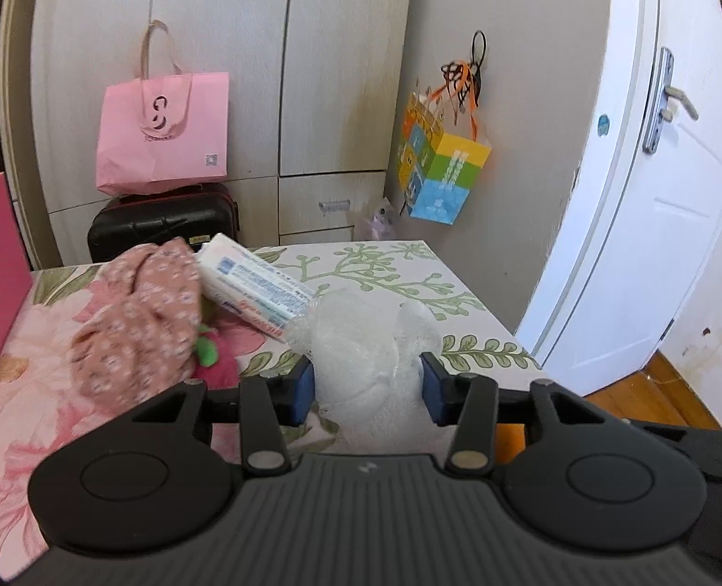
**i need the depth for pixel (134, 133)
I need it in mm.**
about 581 mm

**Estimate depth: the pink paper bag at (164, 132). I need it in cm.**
about 60.7 cm

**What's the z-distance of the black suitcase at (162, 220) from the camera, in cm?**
about 63.2 cm

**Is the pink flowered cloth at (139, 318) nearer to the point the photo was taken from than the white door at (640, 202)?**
yep

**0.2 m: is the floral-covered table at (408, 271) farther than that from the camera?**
yep

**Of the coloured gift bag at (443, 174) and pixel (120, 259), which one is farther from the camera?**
the coloured gift bag at (443, 174)

